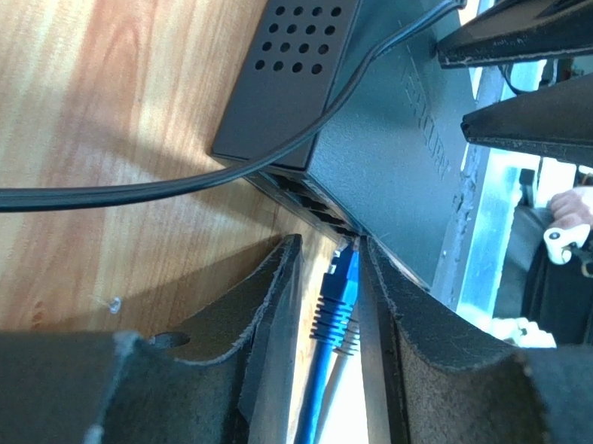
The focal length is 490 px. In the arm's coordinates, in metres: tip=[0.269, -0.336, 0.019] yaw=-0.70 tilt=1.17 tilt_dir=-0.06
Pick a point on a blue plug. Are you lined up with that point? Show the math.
Blue plug: pixel (336, 294)
Going straight down, the gripper lands at: (296, 245)
Error right in the picture ≈ 0.002 m
Error up in the picture ≈ -0.015 m
Picture right, in the arm's axes = (cos(yaw), sin(yaw)) = (cos(-0.70), sin(-0.70)) = (0.765, -0.644)
Picture up, in the arm's axes = (-sin(yaw), cos(yaw)) = (0.644, 0.765)
Move = error right × picture right + error up × picture up = 0.002 × (0.765, -0.644) + (-0.015) × (0.644, 0.765) = (-0.008, -0.013) m
Target = tip + move = (0.269, -0.336) + (-0.008, -0.013) = (0.261, -0.349) m
Length of the move = √((-0.008)² + (-0.013)²) = 0.015 m
Lined up (within 0.02 m)? 0.015 < 0.02, so yes
